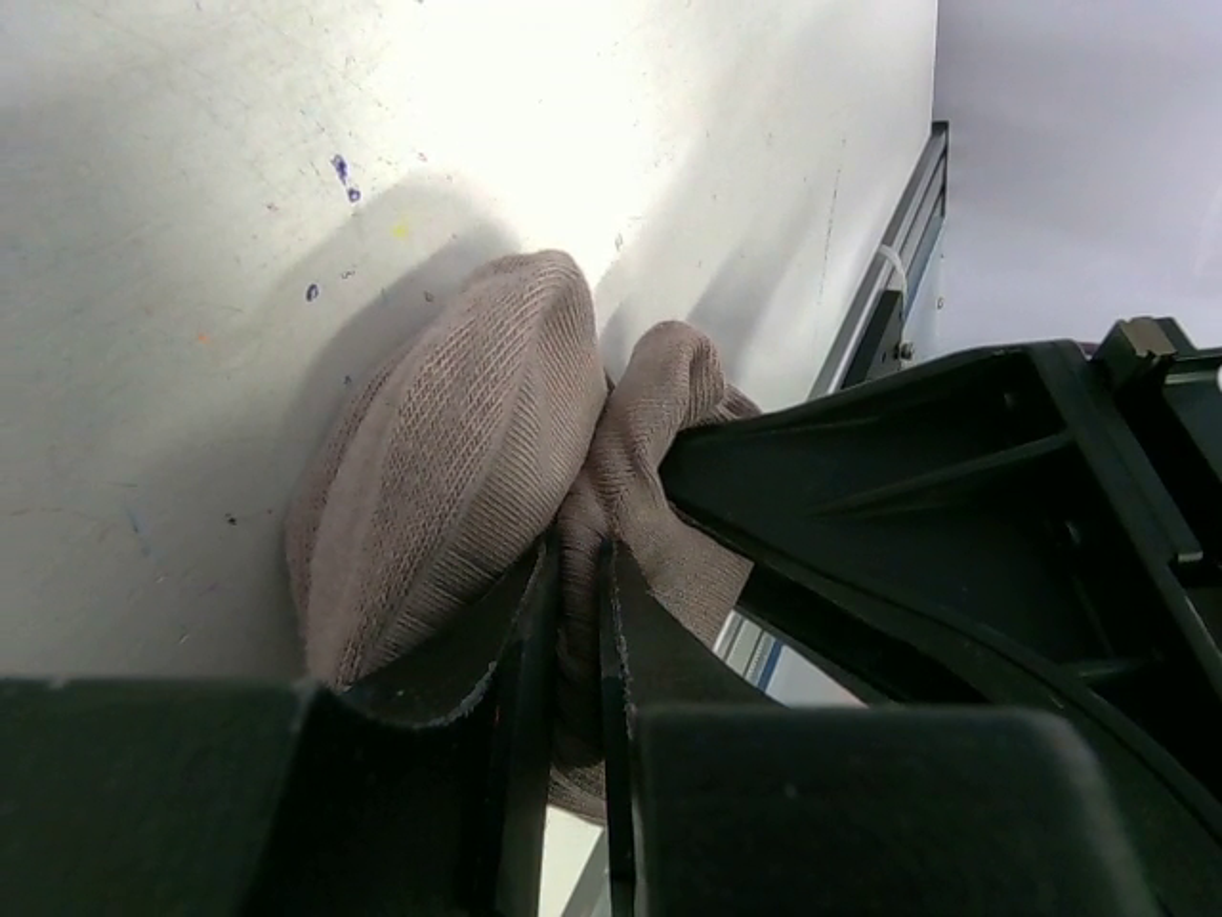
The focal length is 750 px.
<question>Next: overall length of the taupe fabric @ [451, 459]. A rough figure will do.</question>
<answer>roughly 7cm</answer>
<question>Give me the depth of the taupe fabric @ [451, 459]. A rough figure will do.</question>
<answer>roughly 10cm</answer>
